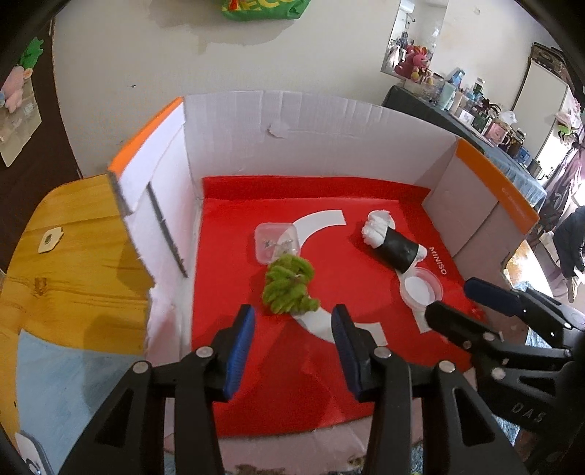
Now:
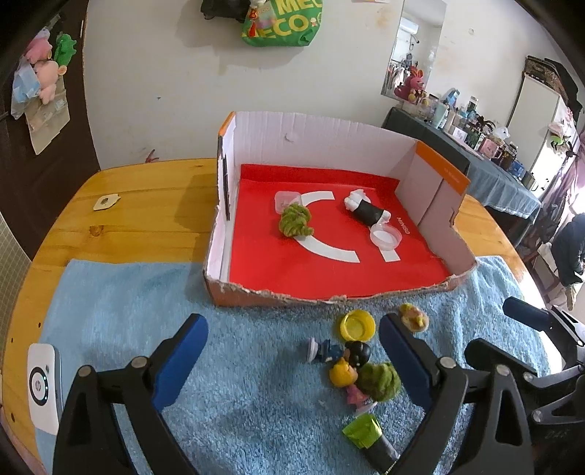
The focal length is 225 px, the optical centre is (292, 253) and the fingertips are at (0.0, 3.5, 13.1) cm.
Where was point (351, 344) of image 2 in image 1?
out of view
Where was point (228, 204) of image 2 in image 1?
[180, 259]
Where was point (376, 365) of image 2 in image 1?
out of view
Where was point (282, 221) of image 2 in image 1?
[267, 294]
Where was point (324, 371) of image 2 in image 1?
out of view
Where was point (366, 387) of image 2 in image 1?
out of view
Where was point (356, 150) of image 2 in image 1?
[376, 147]
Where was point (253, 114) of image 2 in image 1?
[213, 96]
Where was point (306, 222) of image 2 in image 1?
[307, 289]
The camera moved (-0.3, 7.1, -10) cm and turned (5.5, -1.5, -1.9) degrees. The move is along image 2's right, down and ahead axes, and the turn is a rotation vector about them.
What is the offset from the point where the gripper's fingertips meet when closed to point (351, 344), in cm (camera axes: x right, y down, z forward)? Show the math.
Same point in image 1: out of view, so can't triangulate
Depth by eye ~ 16.2 cm
Right of the camera ~ 4.6 cm
Down from the camera ~ 7.1 cm
Offset = (right, down, depth) - fingertips = (4.6, 7.1, 16.2) - (0.0, 3.5, 13.1) = (4.6, 3.6, 3.1) cm
Is that point where the fingertips would close? no
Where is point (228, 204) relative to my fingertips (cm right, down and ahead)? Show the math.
Same point in image 1: (180, 259)
Lens distortion: small
Corrected for the turn = (180, 259) rotated by (-5.5, 1.5, 1.9) degrees = (186, 277)
Shift in y = 277 - 204 = 73 px
Pixels from centre = 277 - 253 = 24 px
Depth = (focal length * move down - pixels from centre * move ahead) / shift = (225 * 7.1 - 24 * (-10)) / 73 = (1597.5 - (-240)) / 73 = 1837.5 / 73 = 25.2 cm
Right of the camera ~ -7.6 cm
Down from the camera ~ -5.7 cm
Offset = (right, down, depth) - fingertips = (-7.6, -5.7, 25.2) - (0.0, 3.5, 13.1) = (-7.6, -9.2, 12.1) cm
Is that point where the fingertips would close? no
